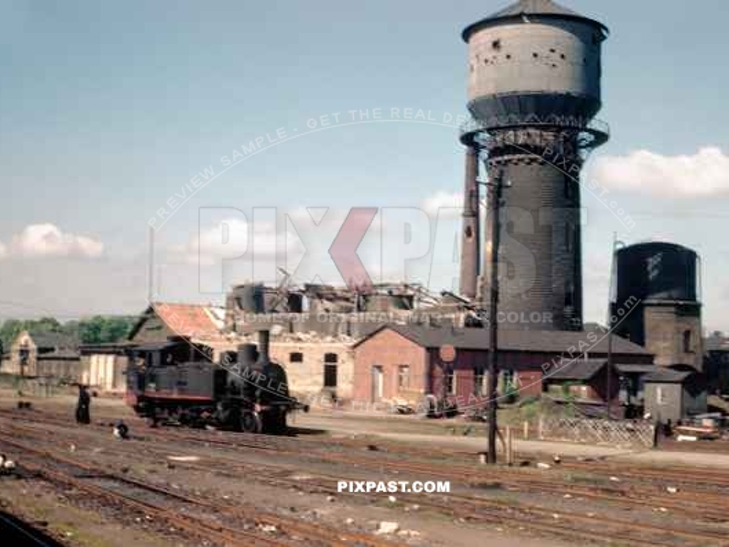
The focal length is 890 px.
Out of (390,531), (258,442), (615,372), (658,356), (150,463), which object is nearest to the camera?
(390,531)

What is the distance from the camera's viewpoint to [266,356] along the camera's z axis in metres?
33.3

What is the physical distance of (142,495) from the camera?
59.3 ft

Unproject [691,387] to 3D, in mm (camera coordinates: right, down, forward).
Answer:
(14611, 5118, 39411)

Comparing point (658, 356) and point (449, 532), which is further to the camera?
point (658, 356)

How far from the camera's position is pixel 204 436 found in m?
30.5

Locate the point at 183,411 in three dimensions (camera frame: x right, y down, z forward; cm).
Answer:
(-694, 530, 3427)

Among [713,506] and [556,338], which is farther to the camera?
[556,338]

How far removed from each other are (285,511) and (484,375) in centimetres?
3000

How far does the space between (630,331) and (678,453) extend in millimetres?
31694

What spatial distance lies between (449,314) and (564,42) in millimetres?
17162

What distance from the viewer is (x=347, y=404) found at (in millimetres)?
47964

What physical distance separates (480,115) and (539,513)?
39177 millimetres

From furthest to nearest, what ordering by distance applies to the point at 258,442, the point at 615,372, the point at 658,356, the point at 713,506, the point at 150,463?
the point at 658,356
the point at 615,372
the point at 258,442
the point at 150,463
the point at 713,506

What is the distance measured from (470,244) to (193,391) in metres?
28.9

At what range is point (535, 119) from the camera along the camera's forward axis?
50.9m

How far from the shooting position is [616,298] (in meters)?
60.1

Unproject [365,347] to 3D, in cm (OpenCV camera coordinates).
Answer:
(8, 400, 4773)

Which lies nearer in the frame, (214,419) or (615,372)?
(214,419)

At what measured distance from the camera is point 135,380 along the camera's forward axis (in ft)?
121

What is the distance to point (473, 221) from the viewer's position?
190 feet

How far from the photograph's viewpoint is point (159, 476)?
2096 cm

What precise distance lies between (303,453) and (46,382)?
44.2 m
